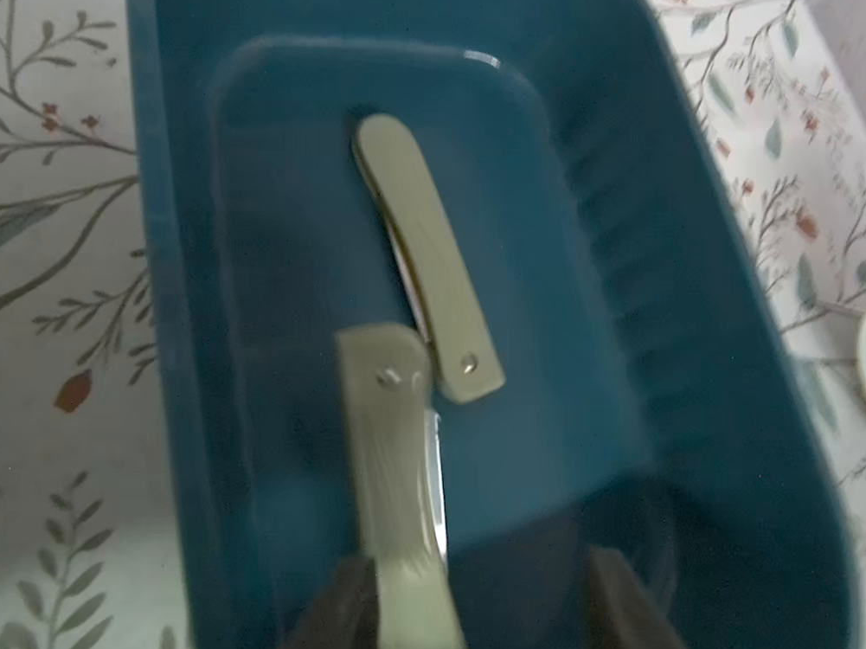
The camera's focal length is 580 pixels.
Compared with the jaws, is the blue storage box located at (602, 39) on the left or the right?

From what I can see, right.

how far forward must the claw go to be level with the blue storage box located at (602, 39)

Close to 16.0 centimetres.

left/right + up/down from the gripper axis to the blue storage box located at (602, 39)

Shift 3.9 centimetres to the right and 5.8 centimetres up.

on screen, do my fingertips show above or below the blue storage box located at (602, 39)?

The fingertips appear below the blue storage box located at (602, 39) in the photo.

